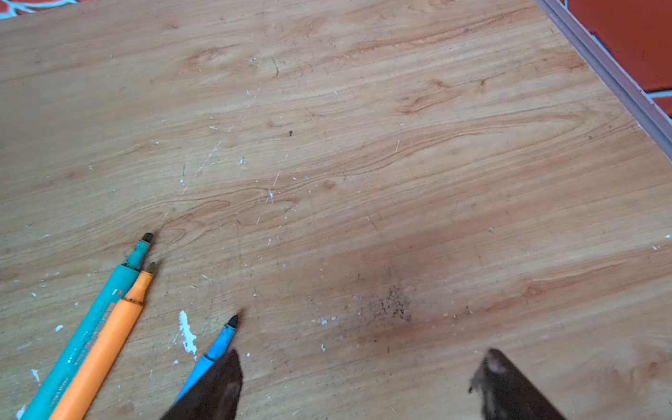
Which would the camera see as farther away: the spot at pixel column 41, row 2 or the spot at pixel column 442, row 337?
The spot at pixel column 41, row 2.
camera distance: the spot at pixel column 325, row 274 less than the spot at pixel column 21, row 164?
Yep.
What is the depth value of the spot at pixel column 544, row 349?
Around 0.188m.
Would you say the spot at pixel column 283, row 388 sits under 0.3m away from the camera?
Yep.
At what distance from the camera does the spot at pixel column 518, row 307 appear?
Around 0.199m.
